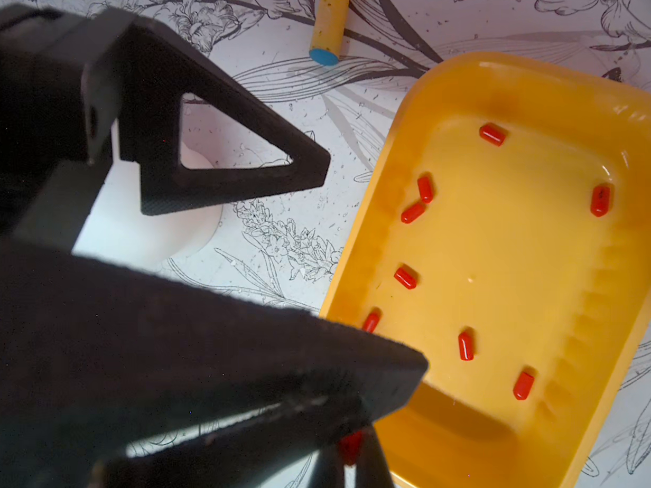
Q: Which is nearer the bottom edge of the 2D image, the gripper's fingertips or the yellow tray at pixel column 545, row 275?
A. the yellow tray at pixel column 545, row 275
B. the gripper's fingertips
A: B
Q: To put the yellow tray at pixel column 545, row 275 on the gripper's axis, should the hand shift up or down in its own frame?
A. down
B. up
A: A
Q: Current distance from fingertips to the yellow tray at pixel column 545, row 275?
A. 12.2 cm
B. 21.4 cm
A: B
